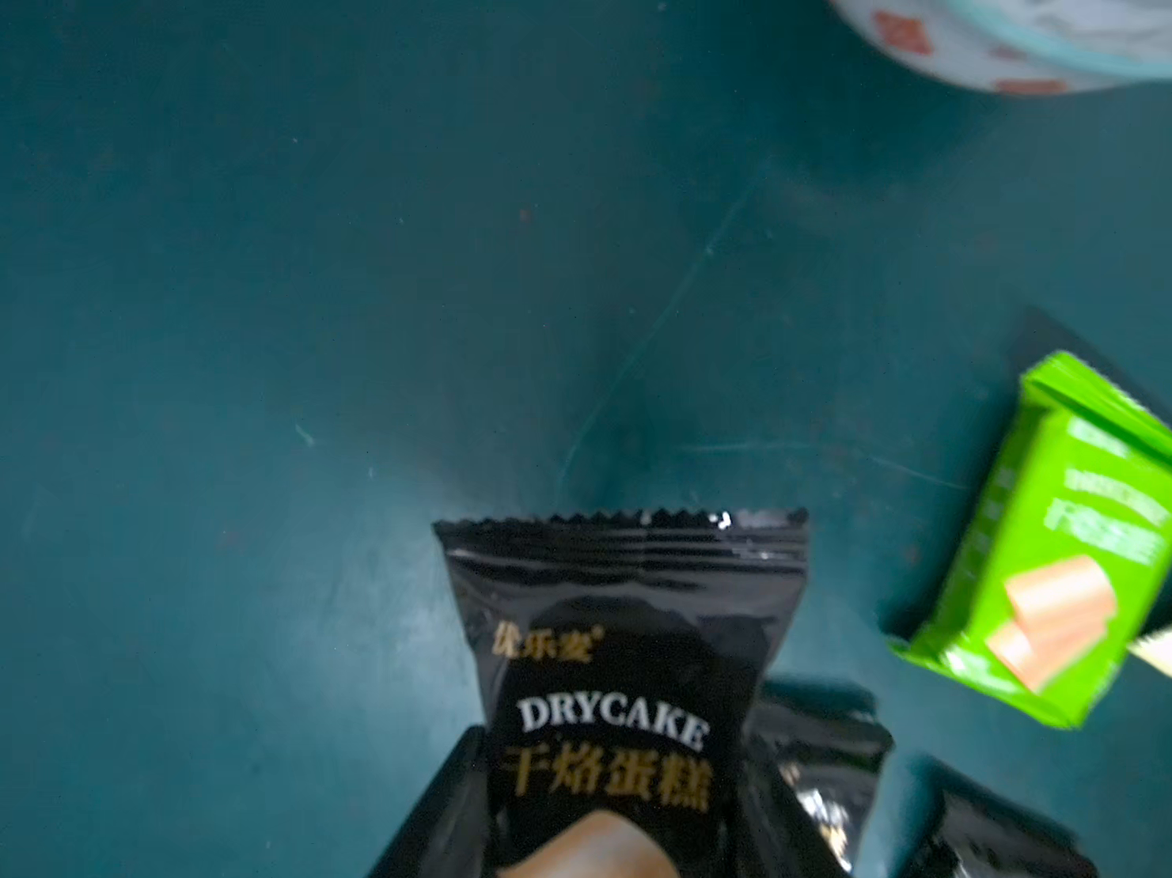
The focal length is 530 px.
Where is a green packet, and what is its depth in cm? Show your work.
Pixel: (1091, 489)
Edges: (991, 695), (1132, 400)
Size in pixels = sqrt((1132 - 991)^2 + (695 - 400)^2) = 327 px
Real size ≈ 7.5 cm
Distance from the camera = focal length * real size / size in pixels = 530 * 7.5 / 327 = 12.2 cm
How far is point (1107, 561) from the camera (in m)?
0.127
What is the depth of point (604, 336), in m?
0.128
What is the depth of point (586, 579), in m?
0.071
